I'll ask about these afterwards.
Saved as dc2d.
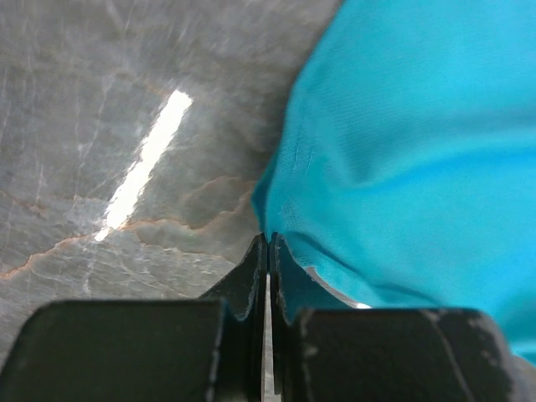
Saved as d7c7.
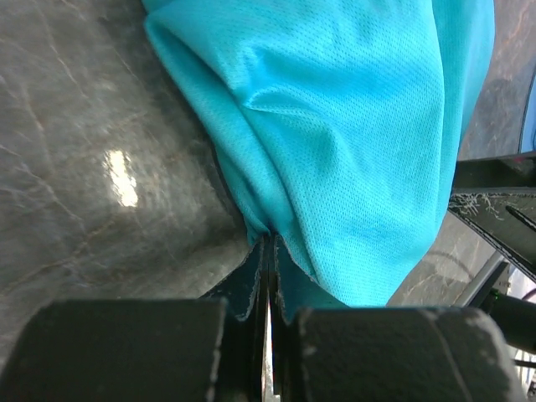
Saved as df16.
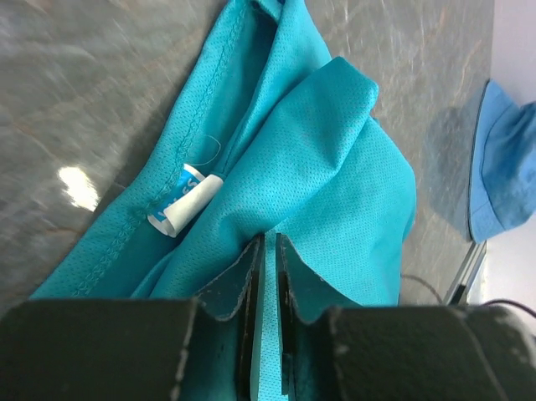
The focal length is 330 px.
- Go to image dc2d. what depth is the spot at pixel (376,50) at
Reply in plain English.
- In camera coordinates, the spot at pixel (376,50) has a depth of 15.6 cm.
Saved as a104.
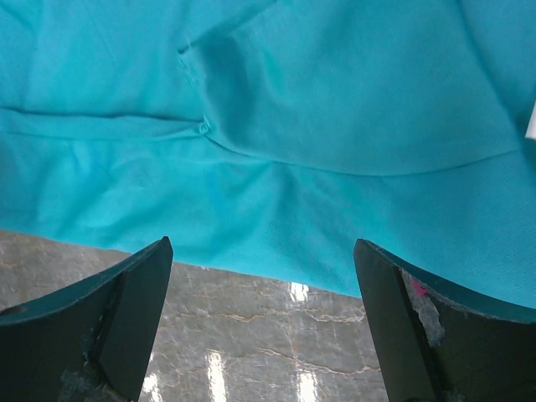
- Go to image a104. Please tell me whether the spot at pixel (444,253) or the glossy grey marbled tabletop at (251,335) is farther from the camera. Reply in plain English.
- Of the spot at pixel (444,253) and the glossy grey marbled tabletop at (251,335), the camera is farther from the glossy grey marbled tabletop at (251,335).
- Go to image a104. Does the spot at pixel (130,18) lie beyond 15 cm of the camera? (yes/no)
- yes
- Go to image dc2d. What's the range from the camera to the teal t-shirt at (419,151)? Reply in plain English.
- In camera coordinates, the teal t-shirt at (419,151) has a depth of 16.6 cm.
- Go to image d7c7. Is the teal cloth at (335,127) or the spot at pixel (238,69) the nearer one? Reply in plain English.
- Between the spot at pixel (238,69) and the teal cloth at (335,127), the nearer to the camera turns out to be the spot at pixel (238,69).
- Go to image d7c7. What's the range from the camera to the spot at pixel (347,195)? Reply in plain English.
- Along the camera's viewing axis, the spot at pixel (347,195) is 13.9 cm out.
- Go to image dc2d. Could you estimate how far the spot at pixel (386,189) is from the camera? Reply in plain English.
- The camera is separated from the spot at pixel (386,189) by 17.2 cm.
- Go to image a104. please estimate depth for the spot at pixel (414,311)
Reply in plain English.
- The spot at pixel (414,311) sits 9.1 cm from the camera.
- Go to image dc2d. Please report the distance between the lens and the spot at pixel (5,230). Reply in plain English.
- The spot at pixel (5,230) is at a depth of 15.4 cm.
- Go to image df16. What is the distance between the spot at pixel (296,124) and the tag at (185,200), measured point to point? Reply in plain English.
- Measured point to point, the spot at pixel (296,124) and the tag at (185,200) are 5.6 cm apart.
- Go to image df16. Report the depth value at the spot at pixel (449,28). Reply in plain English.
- The z-distance from the camera to the spot at pixel (449,28) is 35.1 cm.
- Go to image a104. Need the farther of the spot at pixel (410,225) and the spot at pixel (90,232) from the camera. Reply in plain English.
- Of the spot at pixel (410,225) and the spot at pixel (90,232), the more distant from the viewpoint is the spot at pixel (90,232).
